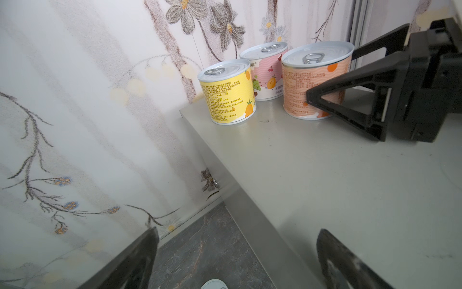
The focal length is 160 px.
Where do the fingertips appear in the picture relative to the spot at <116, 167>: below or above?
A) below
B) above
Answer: A
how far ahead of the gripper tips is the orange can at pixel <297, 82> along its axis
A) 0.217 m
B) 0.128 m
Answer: B
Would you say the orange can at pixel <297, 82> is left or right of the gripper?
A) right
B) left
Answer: A
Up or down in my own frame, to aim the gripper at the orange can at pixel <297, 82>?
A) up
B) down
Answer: A
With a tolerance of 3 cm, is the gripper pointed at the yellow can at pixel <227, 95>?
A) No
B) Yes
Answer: A
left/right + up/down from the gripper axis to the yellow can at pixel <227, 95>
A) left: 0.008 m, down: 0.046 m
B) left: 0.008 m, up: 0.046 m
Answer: B
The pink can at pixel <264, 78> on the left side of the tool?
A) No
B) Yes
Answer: A
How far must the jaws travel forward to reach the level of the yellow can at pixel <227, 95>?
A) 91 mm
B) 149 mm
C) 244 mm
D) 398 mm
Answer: B
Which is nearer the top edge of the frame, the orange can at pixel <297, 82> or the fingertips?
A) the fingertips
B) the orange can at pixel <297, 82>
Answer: B
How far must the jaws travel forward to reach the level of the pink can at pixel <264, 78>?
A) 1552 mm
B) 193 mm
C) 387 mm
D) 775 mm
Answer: B
